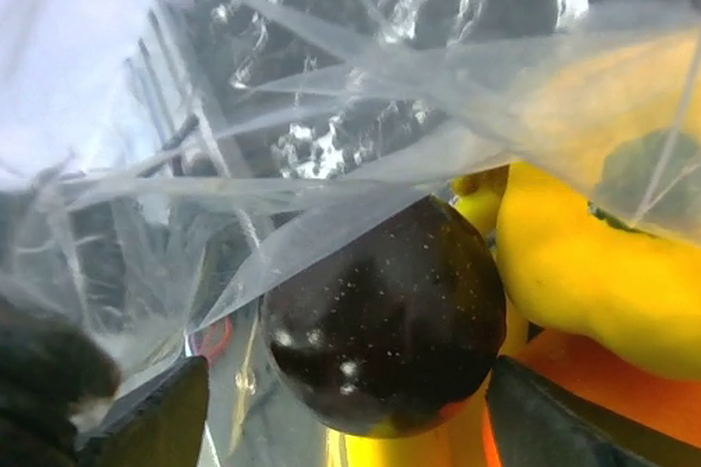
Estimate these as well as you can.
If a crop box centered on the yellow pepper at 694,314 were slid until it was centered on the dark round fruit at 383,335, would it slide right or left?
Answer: left
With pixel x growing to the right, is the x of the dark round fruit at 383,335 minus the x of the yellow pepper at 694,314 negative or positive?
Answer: negative
